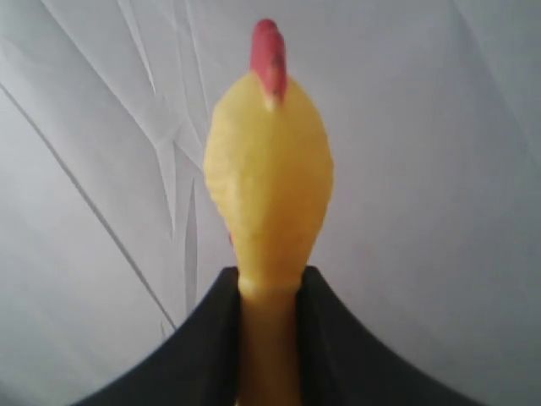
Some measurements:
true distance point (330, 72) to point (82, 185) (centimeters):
28.3
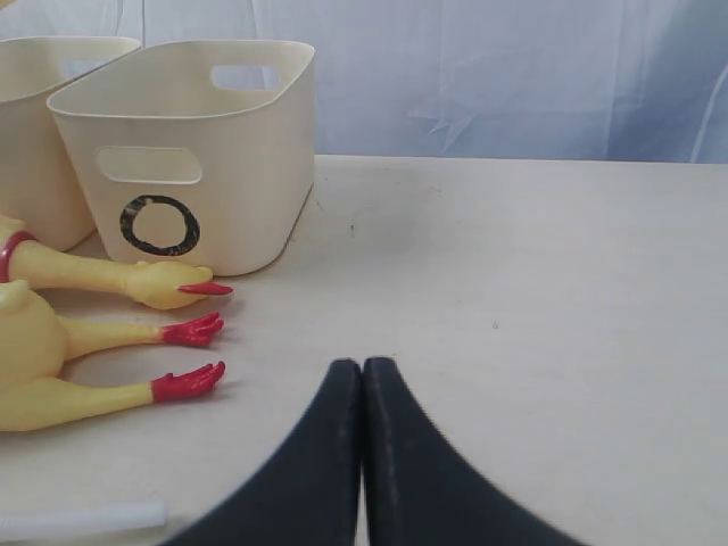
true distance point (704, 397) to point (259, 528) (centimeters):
38.0
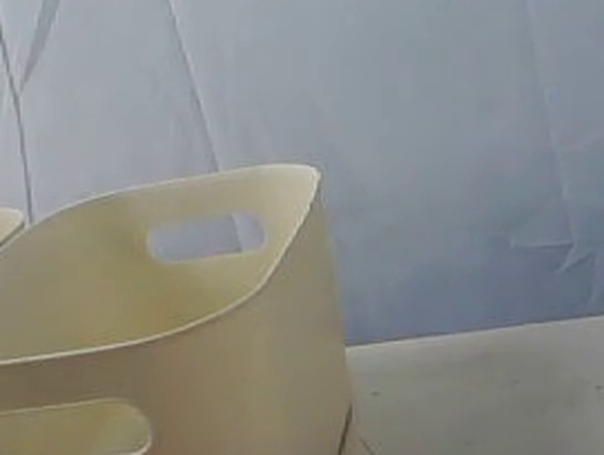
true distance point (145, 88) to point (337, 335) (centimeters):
31.4
